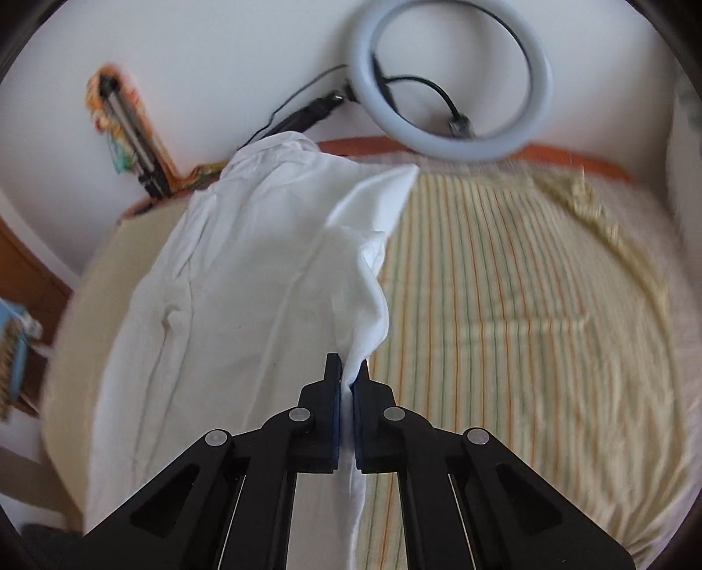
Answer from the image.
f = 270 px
is the surface at (456, 194) nearer to camera compared to the surface at (200, 249)
Answer yes or no.
yes

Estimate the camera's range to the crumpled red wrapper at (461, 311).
no crumpled red wrapper visible

Find a yellow striped garment. Give the pixel, then the depth in meters.
(505, 307), 0.156 m

Estimate how far from the lens the surface at (262, 74) is.
0.285 m

